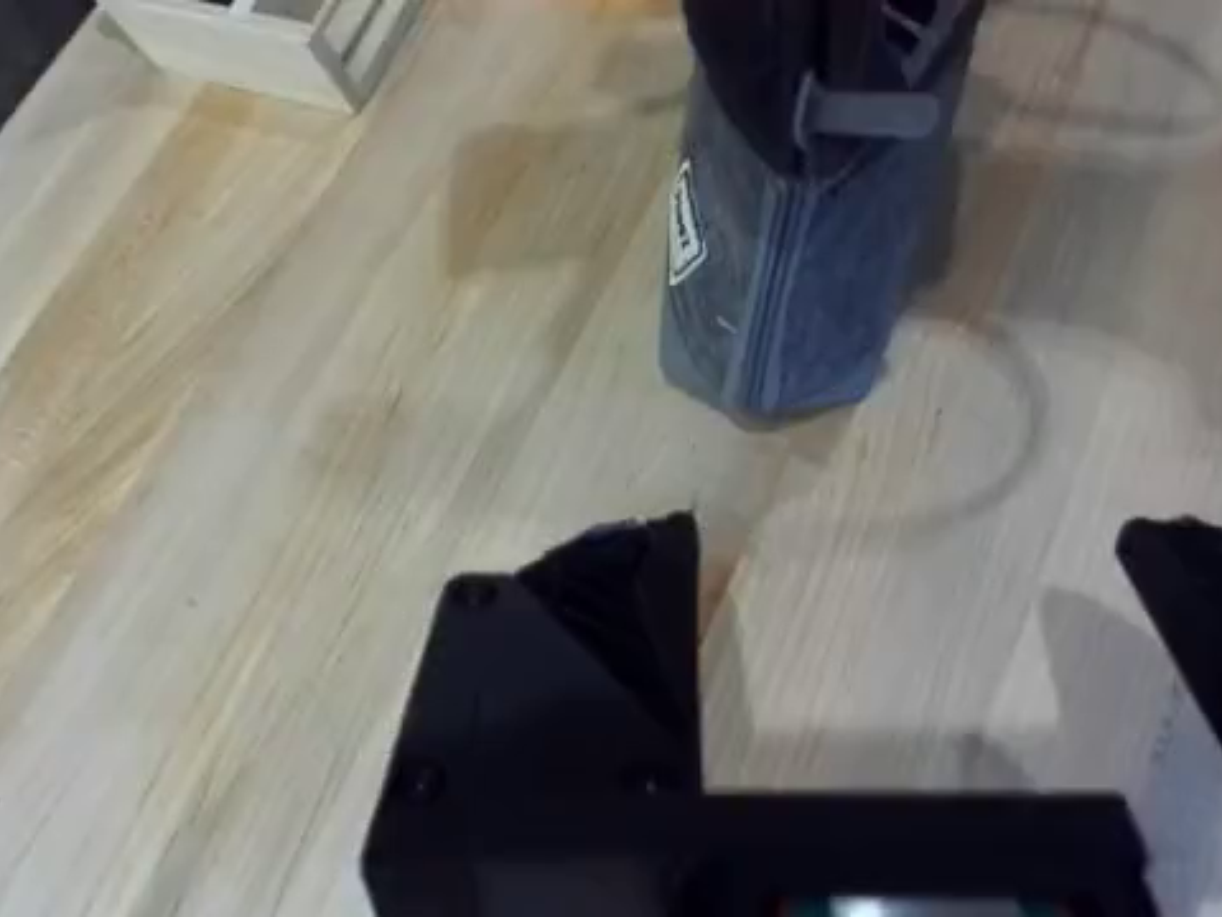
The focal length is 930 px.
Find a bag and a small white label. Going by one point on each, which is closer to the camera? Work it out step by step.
Bag: pixel (813, 149), depth ≈ 21.9 cm
Small white label: pixel (688, 250), depth ≈ 30.0 cm
Comparison: 21.9 < 30.0
Closer to the camera: bag
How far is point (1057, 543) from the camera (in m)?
0.30
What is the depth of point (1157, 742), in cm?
27.4
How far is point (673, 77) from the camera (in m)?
0.39
